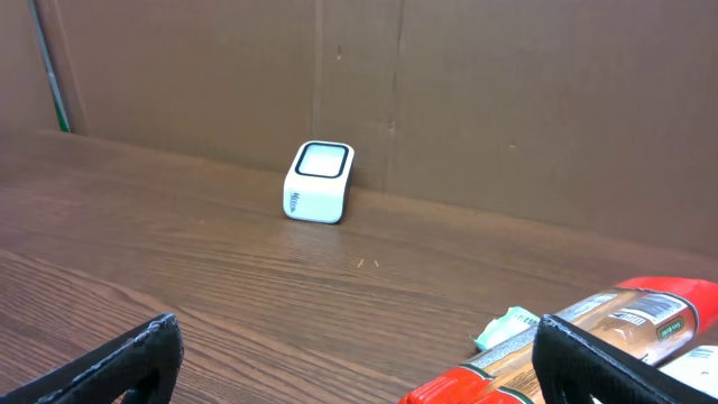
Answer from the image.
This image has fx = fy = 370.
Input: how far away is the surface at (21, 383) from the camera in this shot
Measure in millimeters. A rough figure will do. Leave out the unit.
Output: 279
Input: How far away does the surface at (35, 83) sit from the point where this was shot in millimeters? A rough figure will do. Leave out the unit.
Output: 887
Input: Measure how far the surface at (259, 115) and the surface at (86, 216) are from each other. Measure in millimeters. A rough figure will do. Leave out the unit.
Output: 330
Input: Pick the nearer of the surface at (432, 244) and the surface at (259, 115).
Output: surface at (432, 244)
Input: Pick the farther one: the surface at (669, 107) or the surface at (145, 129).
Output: surface at (145, 129)
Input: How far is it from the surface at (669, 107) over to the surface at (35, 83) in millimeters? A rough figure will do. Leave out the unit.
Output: 1279
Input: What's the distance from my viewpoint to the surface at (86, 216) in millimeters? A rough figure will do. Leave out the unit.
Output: 518
